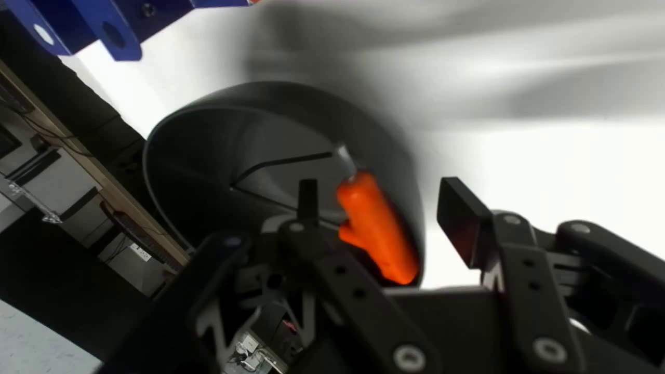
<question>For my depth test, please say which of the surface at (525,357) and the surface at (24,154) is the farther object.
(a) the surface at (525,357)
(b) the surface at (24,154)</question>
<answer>b</answer>
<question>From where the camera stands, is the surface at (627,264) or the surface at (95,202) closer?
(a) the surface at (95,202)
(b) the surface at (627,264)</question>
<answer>b</answer>
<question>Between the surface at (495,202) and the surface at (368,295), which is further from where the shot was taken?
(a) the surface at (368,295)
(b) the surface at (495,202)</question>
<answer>b</answer>
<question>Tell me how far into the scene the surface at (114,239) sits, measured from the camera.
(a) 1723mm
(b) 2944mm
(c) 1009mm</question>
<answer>c</answer>
